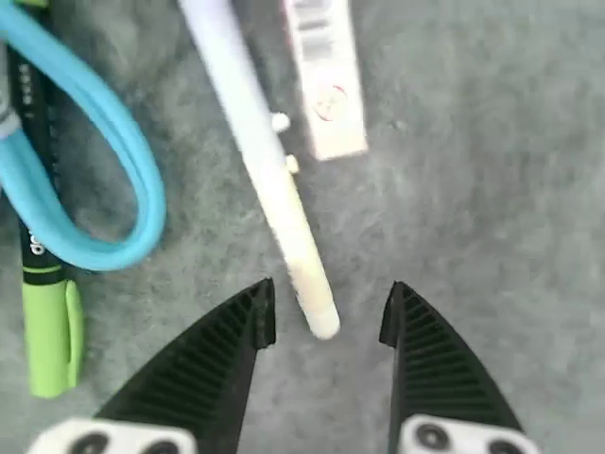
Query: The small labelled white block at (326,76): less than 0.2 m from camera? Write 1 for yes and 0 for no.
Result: 1
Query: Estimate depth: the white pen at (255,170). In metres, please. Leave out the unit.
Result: 0.136
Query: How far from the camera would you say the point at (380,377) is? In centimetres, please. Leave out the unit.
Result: 17.9
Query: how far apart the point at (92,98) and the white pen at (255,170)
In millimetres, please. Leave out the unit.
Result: 49
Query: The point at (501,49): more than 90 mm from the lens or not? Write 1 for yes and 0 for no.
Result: 1
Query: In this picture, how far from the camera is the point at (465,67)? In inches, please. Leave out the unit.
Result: 5.8
